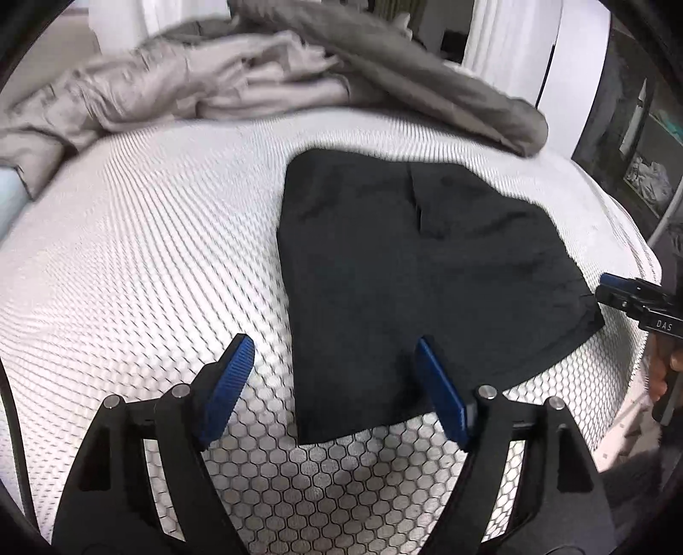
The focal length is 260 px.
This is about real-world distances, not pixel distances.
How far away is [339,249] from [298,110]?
0.46 metres

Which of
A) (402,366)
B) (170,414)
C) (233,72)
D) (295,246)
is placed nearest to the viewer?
(170,414)

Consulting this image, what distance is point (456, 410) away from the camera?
0.230 ft

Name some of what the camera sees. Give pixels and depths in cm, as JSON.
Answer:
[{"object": "bed", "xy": [150, 256], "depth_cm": 19.1}]

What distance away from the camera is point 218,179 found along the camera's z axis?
0.29 meters

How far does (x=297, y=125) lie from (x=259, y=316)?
414 millimetres

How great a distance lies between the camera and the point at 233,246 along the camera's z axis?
0.21 metres

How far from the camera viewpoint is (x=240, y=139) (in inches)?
14.89

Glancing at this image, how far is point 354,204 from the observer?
21.5 cm

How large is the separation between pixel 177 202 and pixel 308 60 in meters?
0.43

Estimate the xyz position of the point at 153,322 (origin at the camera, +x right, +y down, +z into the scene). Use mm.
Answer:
(-127, 34, 151)

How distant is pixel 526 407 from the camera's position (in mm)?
63

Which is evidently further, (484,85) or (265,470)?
(484,85)

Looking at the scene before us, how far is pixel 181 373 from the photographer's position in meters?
0.13

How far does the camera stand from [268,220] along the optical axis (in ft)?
0.79

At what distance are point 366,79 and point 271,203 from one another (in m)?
0.45

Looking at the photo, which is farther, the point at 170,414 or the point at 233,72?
the point at 233,72

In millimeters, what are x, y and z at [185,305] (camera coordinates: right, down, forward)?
(-105, 23, 165)
